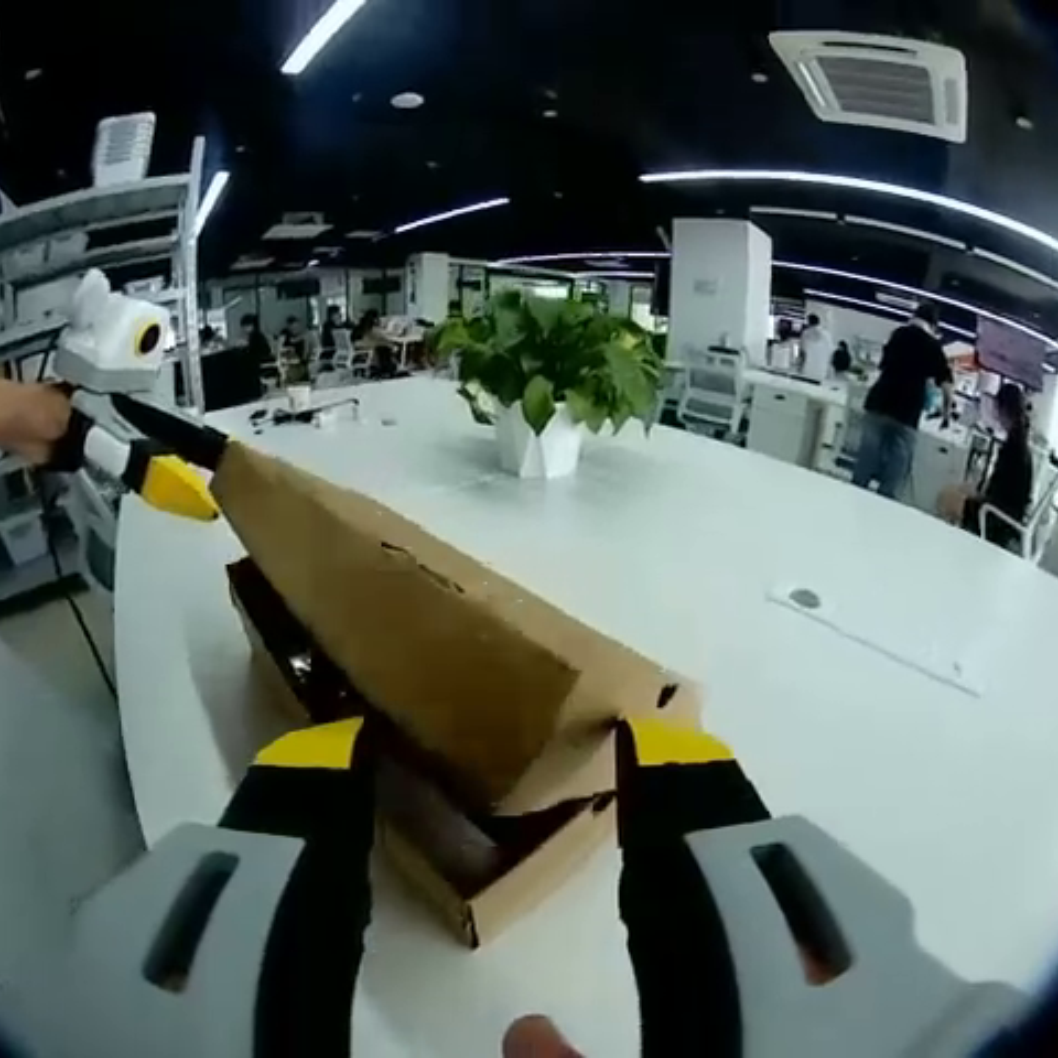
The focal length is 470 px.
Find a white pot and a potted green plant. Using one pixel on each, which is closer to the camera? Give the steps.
White pot: at (554, 452), depth ≈ 72.2 cm
Potted green plant: at (554, 369), depth ≈ 62.4 cm
Depths: 62.4 < 72.2
Answer: potted green plant
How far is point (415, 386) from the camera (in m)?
1.639
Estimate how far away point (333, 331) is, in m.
5.583
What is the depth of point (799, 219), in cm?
351.6
